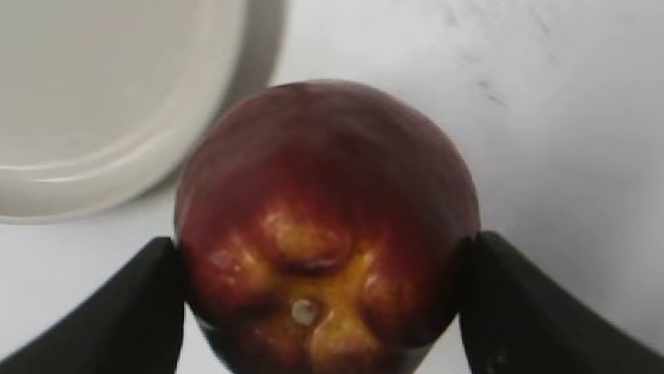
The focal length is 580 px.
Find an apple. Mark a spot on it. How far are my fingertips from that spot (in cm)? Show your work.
Where the fingertips would meet: at (326, 285), depth ≈ 12.1 cm
Apple: at (327, 225), depth ≈ 9.8 cm
Forward = object depth - fingertip depth = 9.8 - 12.1 = -2.3 cm
Right of the fingertips ≈ 0.0 cm
Down from the fingertips ≈ -1.5 cm
Distance = √(forward² + right² + down²) = √((-2.3)² + 0.0² + (-1.5)²) = 2.7 cm
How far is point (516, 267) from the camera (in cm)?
10.0
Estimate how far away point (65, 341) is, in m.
0.082
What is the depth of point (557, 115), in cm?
22.0
